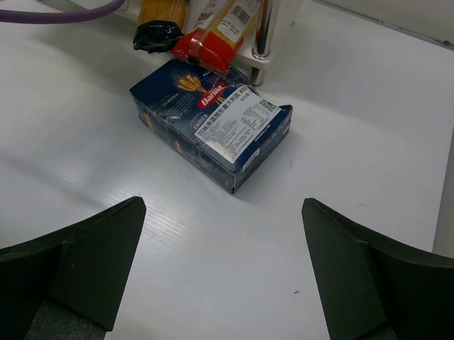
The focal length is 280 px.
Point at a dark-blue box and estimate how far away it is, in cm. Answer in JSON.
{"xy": [213, 118], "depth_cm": 36.6}
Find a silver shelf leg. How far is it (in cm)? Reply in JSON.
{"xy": [262, 42], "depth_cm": 39.8}
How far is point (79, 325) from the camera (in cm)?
8.9
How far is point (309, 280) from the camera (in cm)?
37.6
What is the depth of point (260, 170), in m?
0.431
